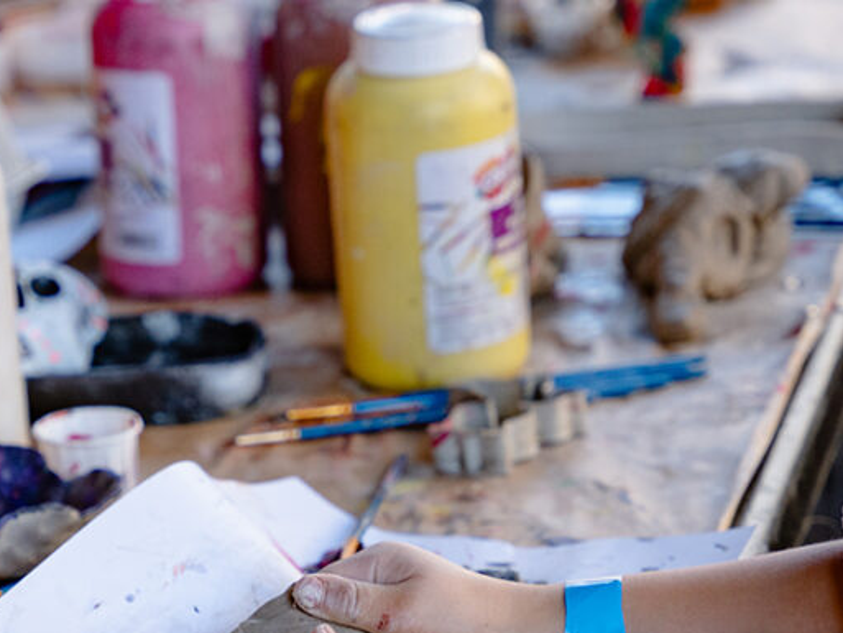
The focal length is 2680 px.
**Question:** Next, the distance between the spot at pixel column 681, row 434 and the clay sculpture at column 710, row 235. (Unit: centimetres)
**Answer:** 21 cm

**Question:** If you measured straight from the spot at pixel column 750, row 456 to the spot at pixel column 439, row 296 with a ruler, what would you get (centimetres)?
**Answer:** 20 cm

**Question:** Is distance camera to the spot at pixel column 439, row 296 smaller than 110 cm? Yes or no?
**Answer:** No

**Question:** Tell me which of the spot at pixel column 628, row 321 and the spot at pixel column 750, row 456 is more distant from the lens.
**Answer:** The spot at pixel column 628, row 321

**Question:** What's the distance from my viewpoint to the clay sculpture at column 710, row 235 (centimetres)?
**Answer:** 162 cm

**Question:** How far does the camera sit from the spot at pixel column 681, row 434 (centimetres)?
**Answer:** 146 cm

